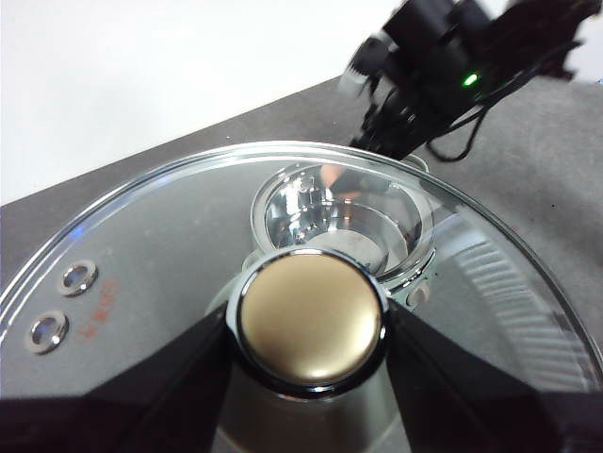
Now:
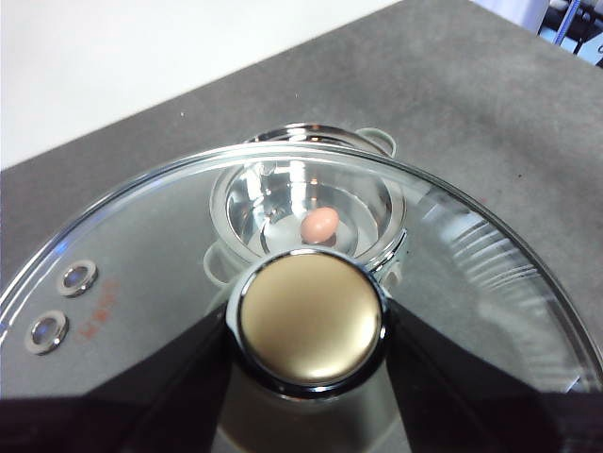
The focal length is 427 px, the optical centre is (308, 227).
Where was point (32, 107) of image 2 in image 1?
[96, 125]
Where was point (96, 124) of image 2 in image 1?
[150, 143]
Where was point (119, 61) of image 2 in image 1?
[175, 87]
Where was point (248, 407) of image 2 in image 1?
moved
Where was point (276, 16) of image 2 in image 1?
[319, 50]
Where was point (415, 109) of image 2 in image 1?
[450, 138]
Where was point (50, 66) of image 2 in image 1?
[115, 89]
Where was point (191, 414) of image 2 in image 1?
on the gripper
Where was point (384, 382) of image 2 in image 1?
moved
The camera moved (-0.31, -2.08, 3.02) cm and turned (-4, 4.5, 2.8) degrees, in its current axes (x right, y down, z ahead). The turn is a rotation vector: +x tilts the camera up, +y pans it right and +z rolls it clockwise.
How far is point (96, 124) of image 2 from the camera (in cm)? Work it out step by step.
Same point in image 1: (150, 143)
Lens distortion: small
With the camera's turn undone = (150, 143) rotated by (4, -4.5, -2.8) degrees = (103, 117)
Disparity in x = 103 - 96 = 7 px, too small to triangulate
Depth by eye: about 77.4 cm
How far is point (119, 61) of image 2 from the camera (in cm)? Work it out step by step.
Same point in image 1: (175, 87)
Lens distortion: small
With the camera's turn undone = (175, 87) rotated by (4, -4.5, -2.8) degrees = (125, 56)
Disparity in x = 125 - 119 = 6 px, too small to triangulate
Depth by eye: about 72.4 cm
